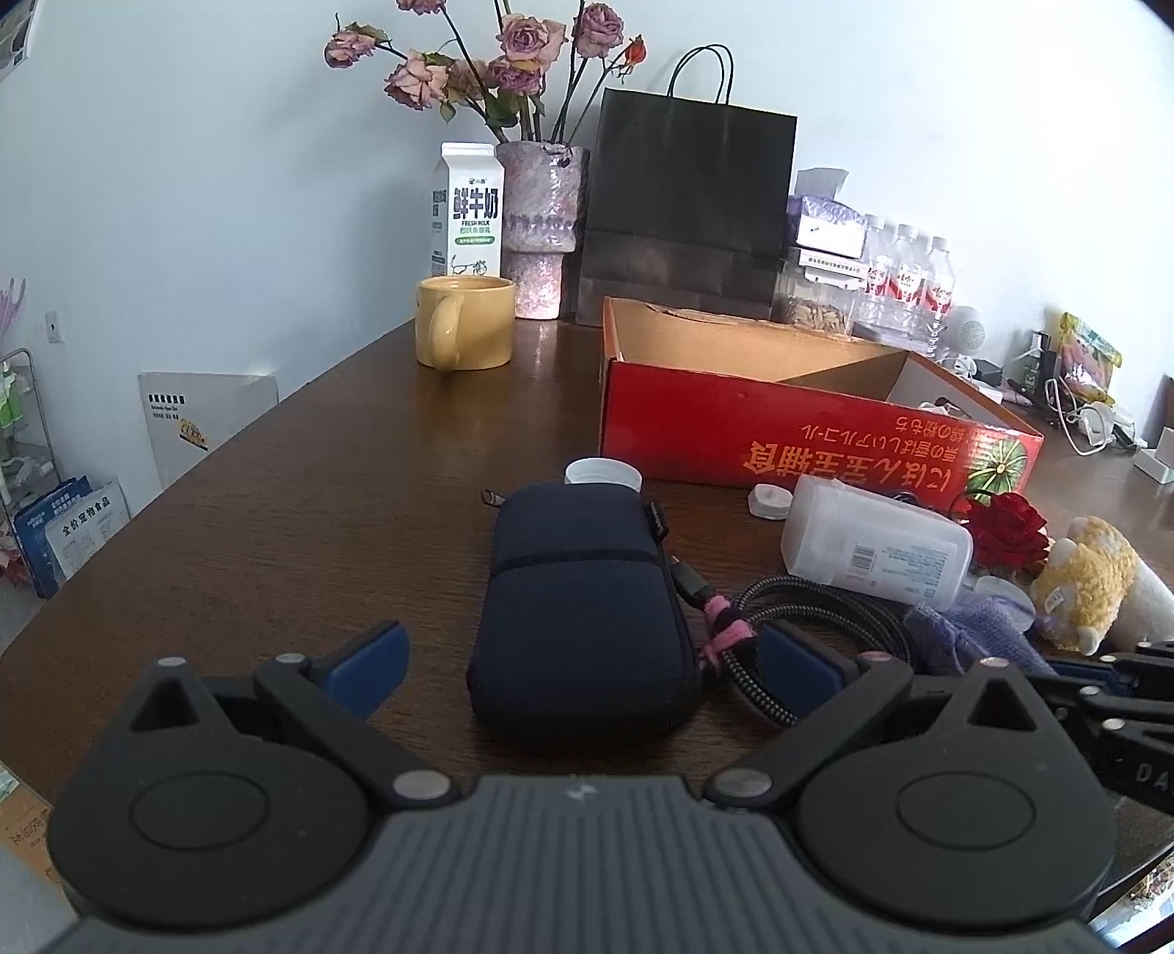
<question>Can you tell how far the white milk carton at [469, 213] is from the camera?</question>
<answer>It's 58.7 cm away.</answer>
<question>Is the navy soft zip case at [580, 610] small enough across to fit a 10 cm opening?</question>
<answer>Yes.</answer>
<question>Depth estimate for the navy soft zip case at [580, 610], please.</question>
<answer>Maybe 18.0 cm.</answer>
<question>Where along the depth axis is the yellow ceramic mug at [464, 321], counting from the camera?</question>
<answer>Depth: 45.7 cm.</answer>
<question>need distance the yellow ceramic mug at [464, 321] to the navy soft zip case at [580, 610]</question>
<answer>About 35.1 cm, straight-line.</answer>
